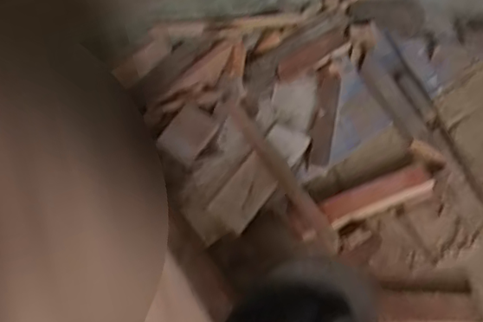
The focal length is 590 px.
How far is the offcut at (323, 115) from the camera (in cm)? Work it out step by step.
Opposite edges: (331, 61), (317, 166)
Real size ~ 15.5 cm
Size in pixels = sqrt((331 - 317)**2 + (166 - 61)**2) = 106 px
Depth = focal length * real size / size in pixels = 590 * 15.5 / 106 = 86.3 cm
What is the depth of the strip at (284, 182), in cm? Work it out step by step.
Opposite edges: (228, 98), (338, 250)
Real size ~ 25.8 cm
Size in pixels = sqrt((338 - 228)**2 + (250 - 98)**2) = 188 px
Depth = focal length * real size / size in pixels = 590 * 25.8 / 188 = 81.0 cm
